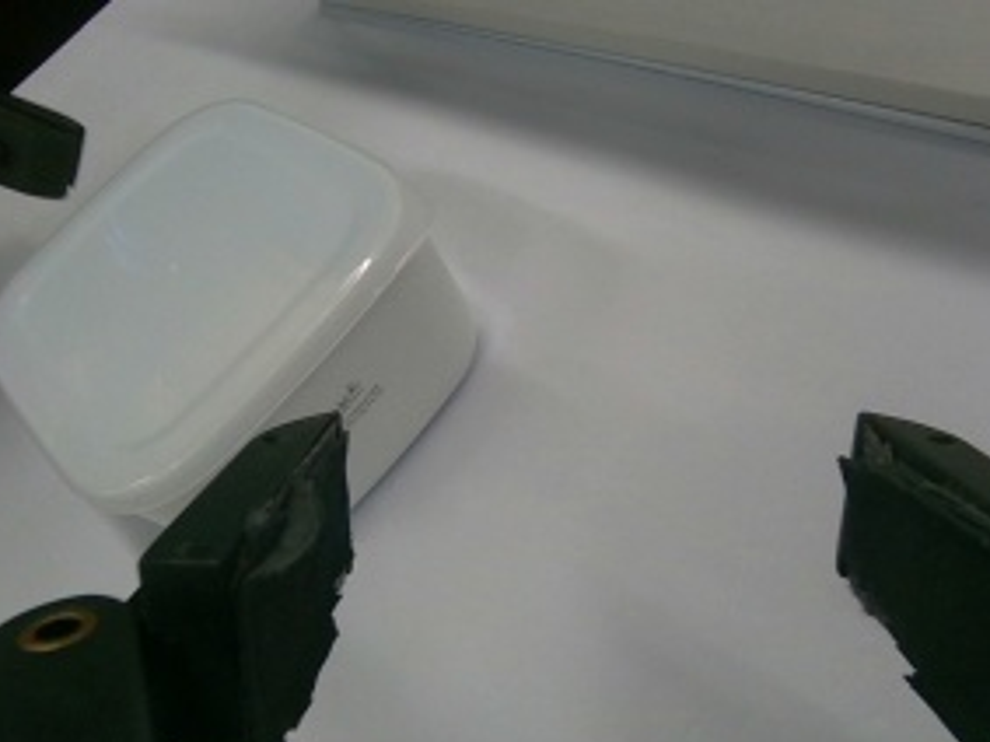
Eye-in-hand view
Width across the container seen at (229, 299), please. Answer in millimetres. 109
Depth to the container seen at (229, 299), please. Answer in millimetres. 197
